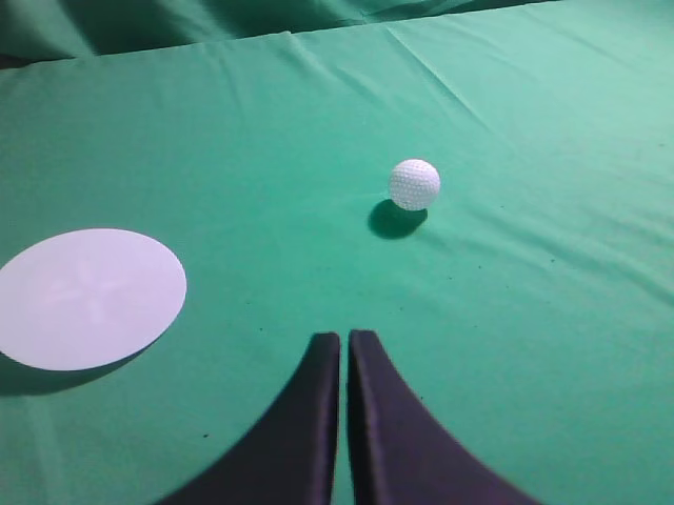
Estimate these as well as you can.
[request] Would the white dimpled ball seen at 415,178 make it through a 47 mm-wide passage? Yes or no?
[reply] Yes
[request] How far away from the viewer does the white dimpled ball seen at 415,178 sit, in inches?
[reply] About 15 in
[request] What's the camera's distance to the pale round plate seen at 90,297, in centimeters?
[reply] About 33 cm
